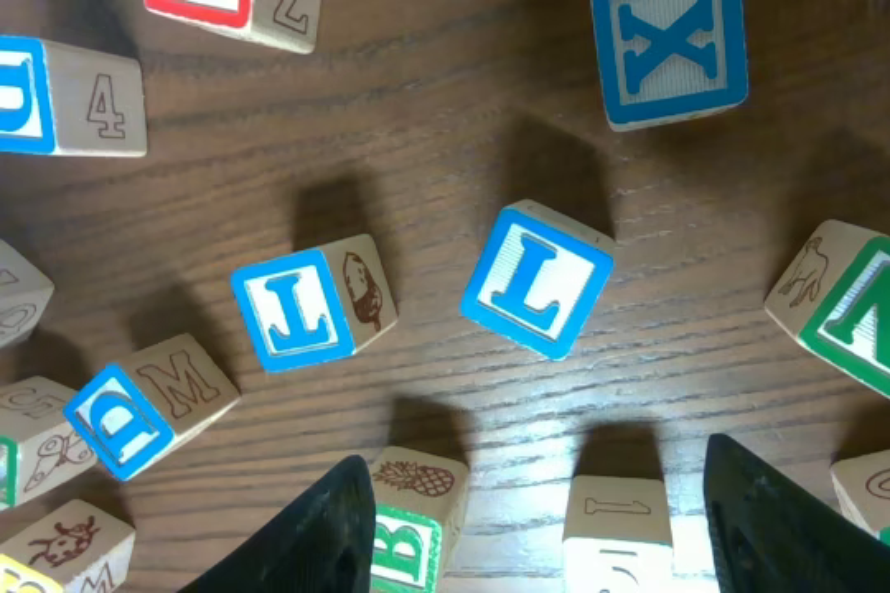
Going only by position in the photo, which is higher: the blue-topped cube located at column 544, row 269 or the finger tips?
The blue-topped cube located at column 544, row 269.
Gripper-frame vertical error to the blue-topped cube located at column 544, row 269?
Up by 2.3 centimetres.
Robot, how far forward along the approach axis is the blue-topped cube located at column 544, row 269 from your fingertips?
4.8 centimetres.
